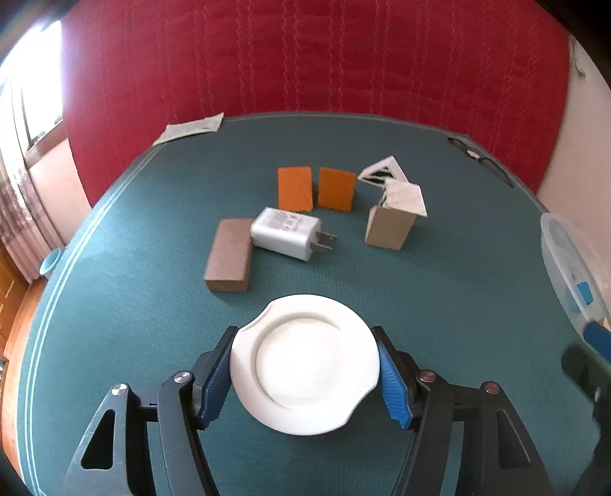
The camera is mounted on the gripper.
The range from the camera to pixel (264, 258) is 16.7 centimeters.
The image puts pixel (246, 133) at a depth of 34.1 centimeters.
With pixel (170, 388) set to zero depth, pixel (387, 206) sits at 8.4 centimeters.
In this image, the depth of pixel (404, 363) is roughly 8.4 centimeters.
Looking through the camera, pixel (193, 268) is about 16.0 centimeters away.
The estimated depth of pixel (142, 258) from the camera is 16.6 centimeters.
